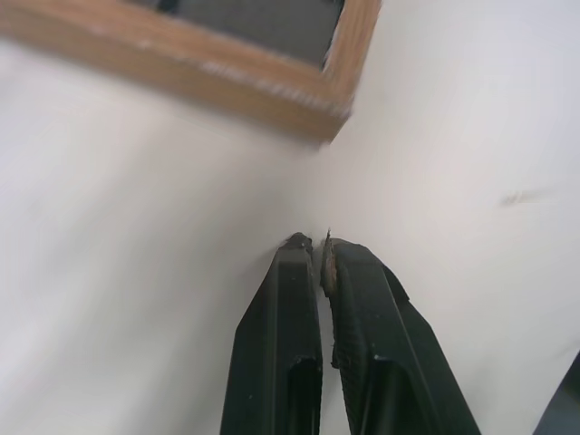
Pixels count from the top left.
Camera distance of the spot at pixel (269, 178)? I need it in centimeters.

10 centimeters.

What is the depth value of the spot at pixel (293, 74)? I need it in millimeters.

Roughly 81 millimeters from the viewpoint.

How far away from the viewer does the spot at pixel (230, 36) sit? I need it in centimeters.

That's 9 centimeters.

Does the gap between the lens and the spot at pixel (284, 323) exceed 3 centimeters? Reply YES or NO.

YES

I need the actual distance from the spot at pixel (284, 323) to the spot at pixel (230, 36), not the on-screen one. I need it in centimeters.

About 7 centimeters apart.

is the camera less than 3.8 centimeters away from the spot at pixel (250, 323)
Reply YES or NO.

NO

